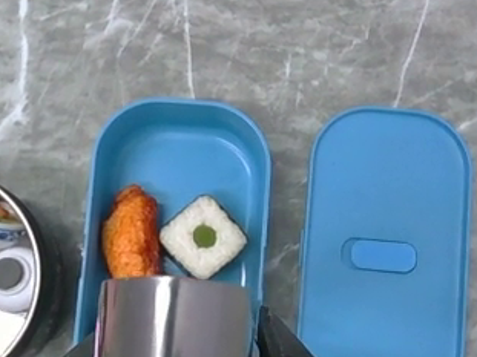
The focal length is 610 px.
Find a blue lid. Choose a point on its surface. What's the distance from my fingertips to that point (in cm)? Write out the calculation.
Where the fingertips would meet: pixel (195, 327), depth: about 14.9 cm
Blue lid: pixel (384, 241), depth: about 37.4 cm
Ahead = object depth - fingertip depth = 37.4 - 14.9 = 22.5 cm
Right of the fingertips: about 10.9 cm
Down from the fingertips: about -2.5 cm
Straight-line distance = sqrt(ahead^2 + right^2 + down^2) = sqrt(22.5^2 + 10.9^2 + (-2.5)^2) = 25.1 cm
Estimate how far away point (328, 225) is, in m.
0.376
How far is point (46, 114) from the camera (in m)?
0.389
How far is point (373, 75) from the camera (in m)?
0.395
